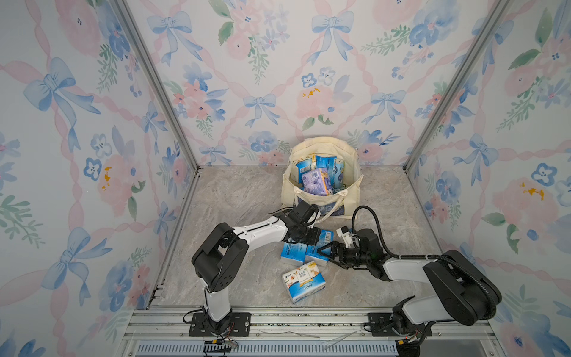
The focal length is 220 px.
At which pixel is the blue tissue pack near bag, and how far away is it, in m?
(304, 166), 0.955 m
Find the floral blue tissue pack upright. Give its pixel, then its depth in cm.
(338, 165), 96.3 cm
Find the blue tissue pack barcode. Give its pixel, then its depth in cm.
(321, 162), 90.4 cm
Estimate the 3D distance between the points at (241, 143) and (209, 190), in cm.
29.4
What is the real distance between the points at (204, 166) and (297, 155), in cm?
59.3
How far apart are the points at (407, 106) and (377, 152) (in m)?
0.272
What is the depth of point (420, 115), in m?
1.035
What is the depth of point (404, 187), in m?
1.151
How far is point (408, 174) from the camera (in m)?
1.269
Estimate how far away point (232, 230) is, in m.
0.520
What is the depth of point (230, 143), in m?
1.155
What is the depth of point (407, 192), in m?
1.130
